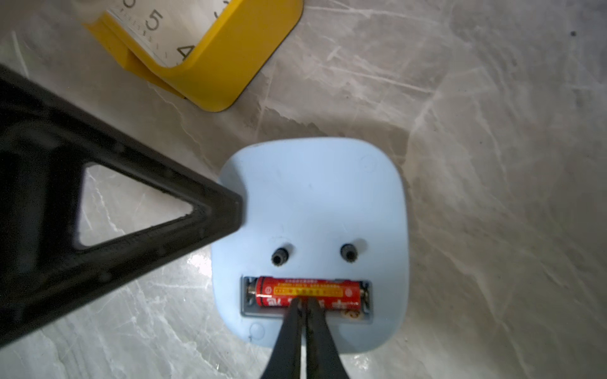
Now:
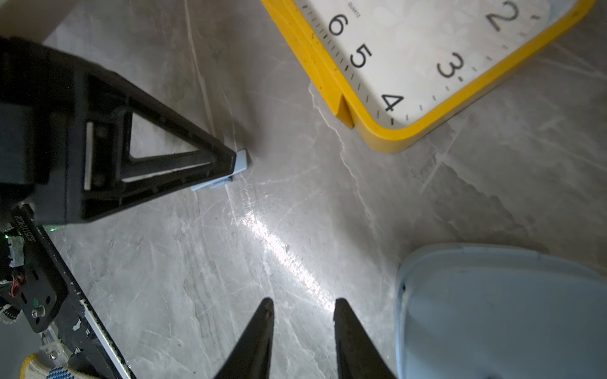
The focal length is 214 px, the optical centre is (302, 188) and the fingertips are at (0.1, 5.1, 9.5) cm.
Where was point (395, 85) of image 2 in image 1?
[187, 37]
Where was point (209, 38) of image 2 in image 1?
[39, 48]
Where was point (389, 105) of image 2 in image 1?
[185, 55]
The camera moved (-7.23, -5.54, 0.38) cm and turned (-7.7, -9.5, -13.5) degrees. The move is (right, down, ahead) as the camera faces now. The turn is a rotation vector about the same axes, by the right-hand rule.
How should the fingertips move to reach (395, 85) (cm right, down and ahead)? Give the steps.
Match in image 1: (187, 37)
Lens distortion: small
Without the rotation = (187, 37) rotated by (7.7, 9.5, 13.5) degrees = (261, -20)
Parallax in x = 261 − 395 = -134 px
Pixels from centre = 261 − 302 = -41 px
Depth = (focal length × move right − pixels from centre × move ahead) ÷ parallax = (214 × (-7.23) − (-41) × 0.38) ÷ (-134) = (-1547.22 − (-15.58)) ÷ (-134) = -1531.64 ÷ (-134) = 11.4 cm
Right of the camera ≈ 5.0 cm
Down from the camera ≈ -5.1 cm
From the fingertips = (right, down, depth) − fingertips = (5.0, -5.1, 11.4) − (0.1, 5.1, 9.5) = (4.9, -10.2, 1.9) cm
Would closing now pinch that exact spot? no
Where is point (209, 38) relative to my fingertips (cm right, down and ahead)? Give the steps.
Match in image 1: (39, 48)
Lens distortion: small
Without the rotation = (39, 48) rotated by (7.7, 9.5, 13.5) degrees = (129, -22)
Parallax in x = 129 − 209 = -80 px
Pixels from centre = 129 − 302 = -173 px
Depth = (focal length × move right − pixels from centre × move ahead) ÷ parallax = (214 × (-7.23) − (-173) × 0.38) ÷ (-80) = (-1547.22 − (-65.74)) ÷ (-80) = -1481.48 ÷ (-80) = 18.5 cm
Right of the camera ≈ -8.1 cm
Down from the camera ≈ -12.2 cm
From the fingertips = (right, down, depth) − fingertips = (-8.1, -12.2, 18.5) − (0.1, 5.1, 9.5) = (-8.2, -17.3, 9.0) cm
Would closing now pinch that exact spot? no
